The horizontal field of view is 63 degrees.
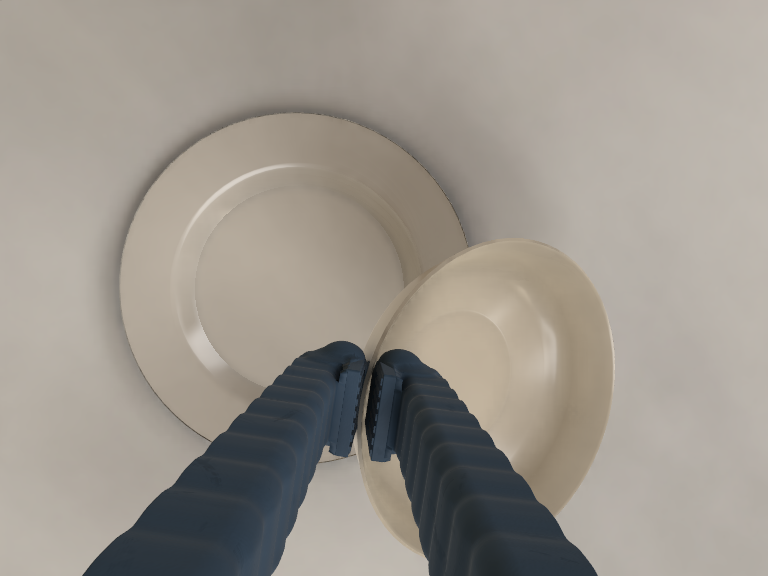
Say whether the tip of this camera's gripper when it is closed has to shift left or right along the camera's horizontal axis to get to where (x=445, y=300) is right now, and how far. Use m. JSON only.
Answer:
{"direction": "right", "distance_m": 0.044}

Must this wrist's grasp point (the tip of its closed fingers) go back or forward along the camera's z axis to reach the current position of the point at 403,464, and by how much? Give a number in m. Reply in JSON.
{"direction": "back", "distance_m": 0.061}

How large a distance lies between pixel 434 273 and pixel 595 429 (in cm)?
16.6

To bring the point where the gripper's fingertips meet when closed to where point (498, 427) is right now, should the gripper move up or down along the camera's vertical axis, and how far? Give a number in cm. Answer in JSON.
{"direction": "down", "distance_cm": 3.6}

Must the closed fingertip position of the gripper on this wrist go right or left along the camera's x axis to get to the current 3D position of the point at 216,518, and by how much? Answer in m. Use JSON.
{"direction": "left", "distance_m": 0.023}

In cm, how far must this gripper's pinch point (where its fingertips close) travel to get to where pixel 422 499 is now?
10.8

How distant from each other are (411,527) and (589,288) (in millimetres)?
168

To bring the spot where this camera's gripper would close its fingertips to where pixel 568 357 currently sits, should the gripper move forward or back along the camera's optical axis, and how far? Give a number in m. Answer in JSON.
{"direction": "forward", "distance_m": 0.099}

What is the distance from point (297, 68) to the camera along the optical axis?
19.79 inches

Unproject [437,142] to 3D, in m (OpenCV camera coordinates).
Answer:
(0.044, -0.119, 0.510)

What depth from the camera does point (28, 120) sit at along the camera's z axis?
49.9 cm

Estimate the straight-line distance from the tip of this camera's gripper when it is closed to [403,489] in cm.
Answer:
8.6

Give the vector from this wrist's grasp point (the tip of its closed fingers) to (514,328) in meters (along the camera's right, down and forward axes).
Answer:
(0.090, -0.027, 0.092)

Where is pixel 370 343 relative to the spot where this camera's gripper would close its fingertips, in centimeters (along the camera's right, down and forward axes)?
(0.2, -2.5, 1.1)

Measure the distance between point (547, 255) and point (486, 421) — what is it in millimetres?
115

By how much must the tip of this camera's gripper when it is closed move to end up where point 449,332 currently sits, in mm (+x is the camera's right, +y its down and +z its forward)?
(47, -26, 70)

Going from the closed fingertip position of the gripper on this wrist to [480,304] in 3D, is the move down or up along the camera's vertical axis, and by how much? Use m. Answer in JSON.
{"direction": "up", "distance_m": 0.042}

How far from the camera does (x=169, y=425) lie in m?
0.52

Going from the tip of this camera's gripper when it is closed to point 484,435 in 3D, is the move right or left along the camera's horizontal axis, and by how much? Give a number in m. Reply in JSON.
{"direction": "right", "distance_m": 0.041}

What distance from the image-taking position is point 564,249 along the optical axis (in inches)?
20.48
